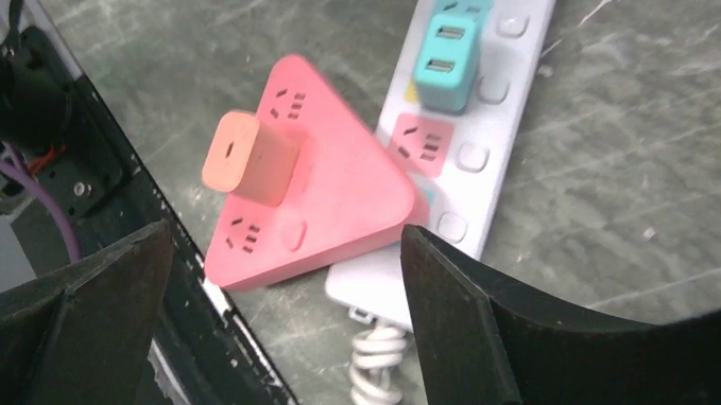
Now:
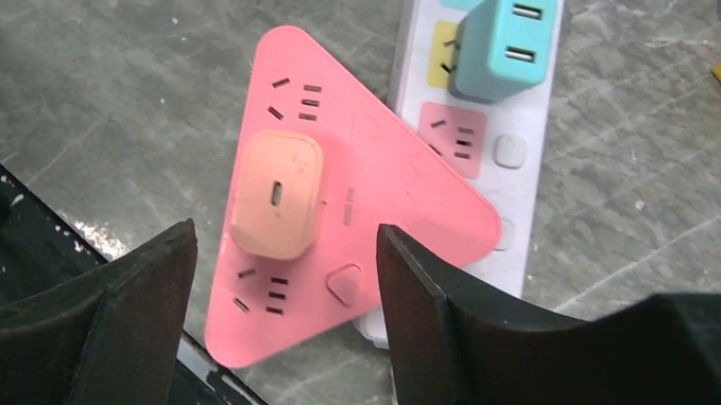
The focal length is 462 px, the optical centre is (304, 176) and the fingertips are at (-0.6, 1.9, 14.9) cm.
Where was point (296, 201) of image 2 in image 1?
[239, 155]
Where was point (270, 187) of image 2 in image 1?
[227, 146]
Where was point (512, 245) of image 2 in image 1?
[464, 238]
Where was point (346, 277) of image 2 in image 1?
[295, 229]
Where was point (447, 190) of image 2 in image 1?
[375, 170]
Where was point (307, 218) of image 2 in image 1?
[243, 167]
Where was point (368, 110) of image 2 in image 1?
[332, 111]
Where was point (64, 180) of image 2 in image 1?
[164, 161]
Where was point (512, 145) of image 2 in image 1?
[474, 151]
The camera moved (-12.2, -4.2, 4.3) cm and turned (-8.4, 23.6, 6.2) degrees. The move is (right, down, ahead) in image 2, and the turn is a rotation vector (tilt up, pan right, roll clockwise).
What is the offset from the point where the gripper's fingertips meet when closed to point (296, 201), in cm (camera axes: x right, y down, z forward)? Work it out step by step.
Match in image 1: (239, 155)
Lens distortion: small
Corrected for the turn = (239, 155) rotated by (8.4, -23.6, -6.2) degrees = (10, 96)
Disparity in x = 10 - 296 = -286 px
Pixels from centre = 10 - 304 = -294 px
Depth = (focal length × move right - pixels from centre × move ahead) / disparity = (462 × (-12.2) - (-294) × 4.3) / (-286) = (-5636.4 - (-1264.2)) / (-286) = -4372.2 / (-286) = 15.3 cm
Right of the camera = (x - centre x) × depth / focal length = (296 - 304) × 15.3 / 462 = -0.3 cm
Down from the camera = (y - centre y) × depth / focal length = (201 - 176) × 15.3 / 462 = 0.8 cm
Offset = (right, down, depth) - fingertips = (-0.3, 0.8, 15.3) - (-0.6, 1.9, 14.9) = (0.3, -1.1, 0.4) cm
Would the fingertips close on that exact spot? maybe
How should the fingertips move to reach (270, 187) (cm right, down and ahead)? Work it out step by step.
Match in image 1: (227, 146)
Lens distortion: small
Corrected for the turn = (227, 146) rotated by (8.4, -23.6, -6.2) degrees = (-9, 86)
Disparity in x = -9 - 270 = -279 px
Pixels from centre = -9 - 304 = -313 px
Depth = (focal length × move right - pixels from centre × move ahead) / disparity = (462 × (-12.2) - (-313) × 4.3) / (-279) = (-5636.4 - (-1345.9)) / (-279) = -4290.5 / (-279) = 15.4 cm
Right of the camera = (x - centre x) × depth / focal length = (270 - 304) × 15.4 / 462 = -1.1 cm
Down from the camera = (y - centre y) × depth / focal length = (187 - 176) × 15.4 / 462 = 0.4 cm
Offset = (right, down, depth) - fingertips = (-1.1, 0.4, 15.4) - (-0.6, 1.9, 14.9) = (-0.5, -1.5, 0.5) cm
Would the fingertips close on that exact spot? maybe
